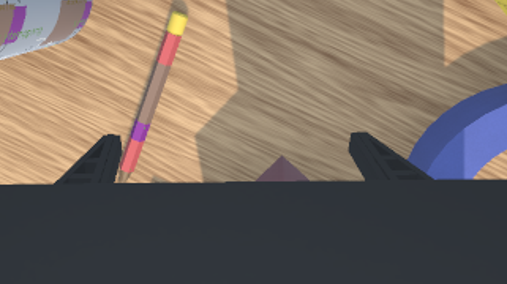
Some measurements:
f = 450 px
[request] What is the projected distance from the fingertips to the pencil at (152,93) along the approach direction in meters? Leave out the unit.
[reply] 0.111
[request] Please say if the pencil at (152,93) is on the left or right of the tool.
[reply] left
